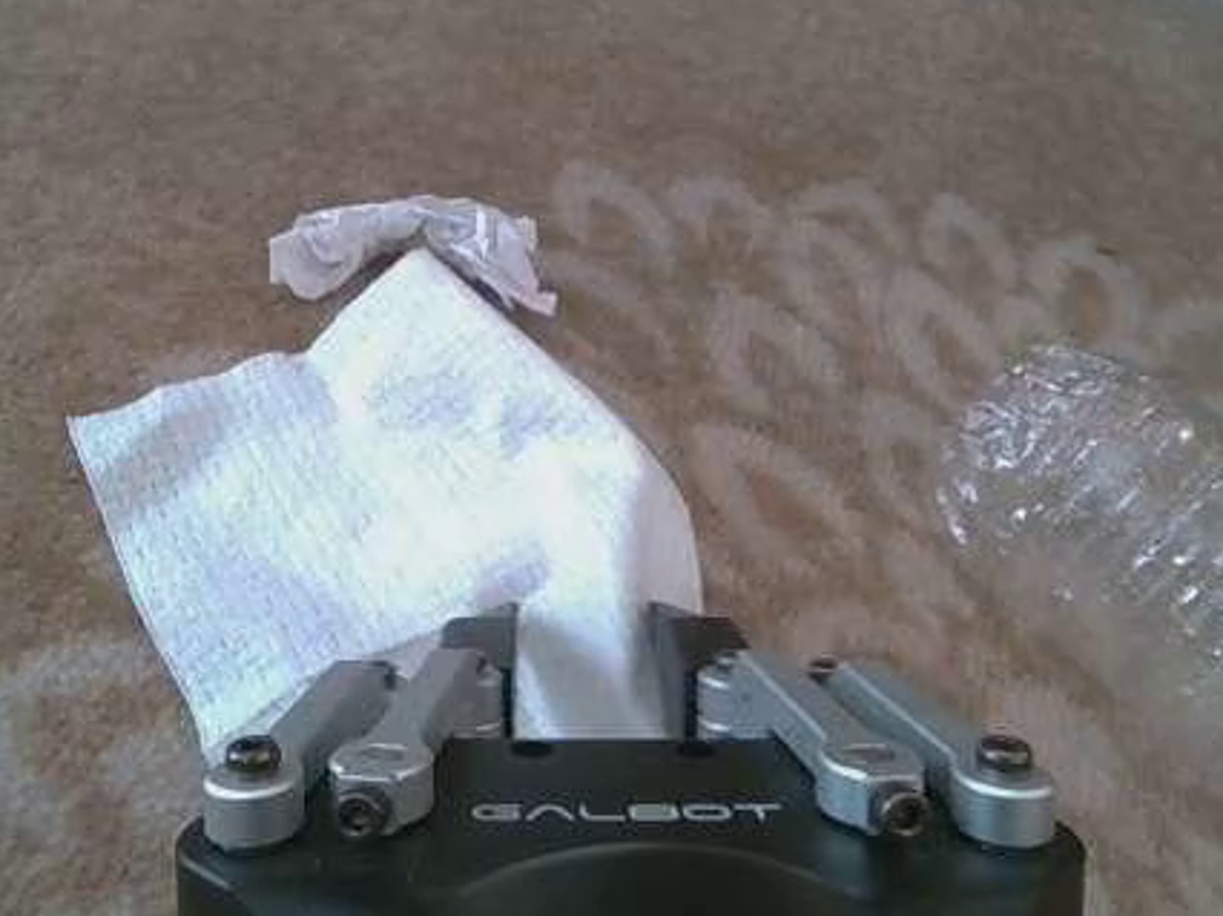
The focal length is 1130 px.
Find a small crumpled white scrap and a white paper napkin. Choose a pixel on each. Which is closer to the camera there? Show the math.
Small crumpled white scrap: pixel (403, 231), depth ≈ 31.9 cm
White paper napkin: pixel (360, 495), depth ≈ 25.9 cm
Comparison: 25.9 < 31.9
Answer: white paper napkin
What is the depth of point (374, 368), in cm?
28.3
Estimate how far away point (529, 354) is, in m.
0.286
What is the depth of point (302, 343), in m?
0.301
